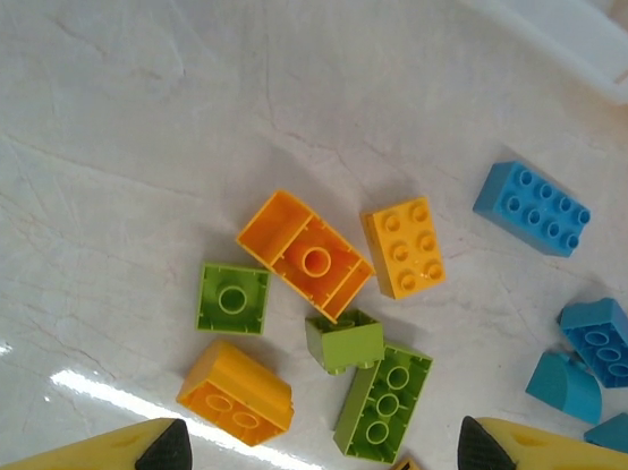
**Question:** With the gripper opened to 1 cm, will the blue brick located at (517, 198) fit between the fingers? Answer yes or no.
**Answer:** no

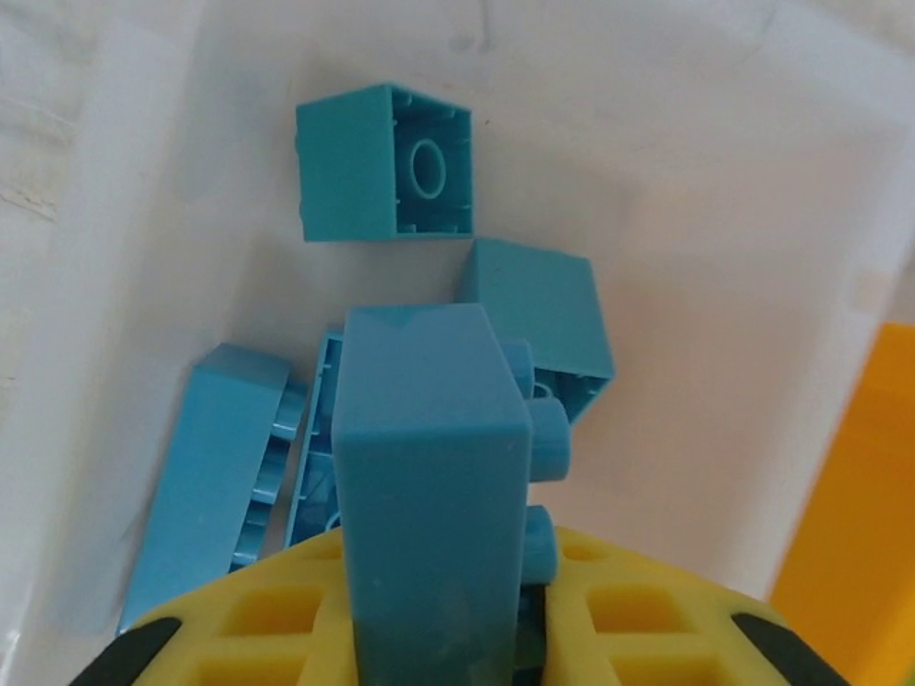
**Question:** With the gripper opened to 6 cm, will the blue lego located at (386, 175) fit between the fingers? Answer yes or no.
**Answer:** yes

